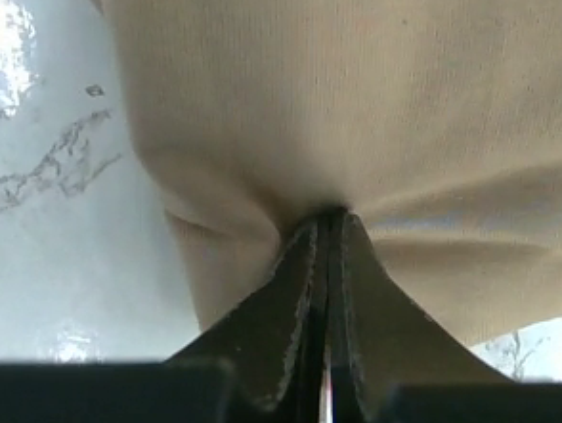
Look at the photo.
1. Find the distance between the spot at pixel (108, 232) and the camera. Answer in mm.
151 mm
2. Compare the depth of the spot at pixel (174, 276) and the spot at pixel (471, 127). Which is farther?
the spot at pixel (174, 276)
3. So how far is the spot at pixel (497, 186) from the spot at pixel (471, 127), in mm?
15 mm
4. If you measured straight from the spot at pixel (190, 6) to the spot at pixel (174, 276) with a ruler, what would you get, in mm?
61 mm
5. Could you check if the spot at pixel (457, 251) is closer to the camera than 80 mm? (yes/no)
no
6. Say the depth of the spot at pixel (190, 6). Answer in mm.
119 mm
7. Where along the depth axis is the spot at pixel (304, 163), counting from the camera, in mm?
132 mm
8. What's the camera depth reading for the spot at pixel (497, 186), in mm?
141 mm
